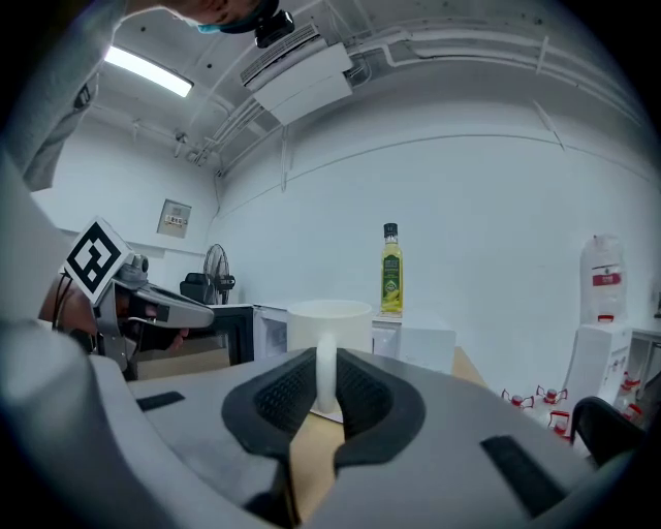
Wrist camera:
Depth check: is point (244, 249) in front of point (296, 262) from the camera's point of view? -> No.
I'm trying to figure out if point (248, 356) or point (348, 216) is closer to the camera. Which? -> For point (248, 356) versus point (348, 216), closer to the camera is point (248, 356).
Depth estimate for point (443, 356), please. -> The z-distance from the camera to point (443, 356) is 169 mm.
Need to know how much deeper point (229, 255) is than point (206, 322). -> From the camera, point (229, 255) is more distant than point (206, 322) by 1662 mm.
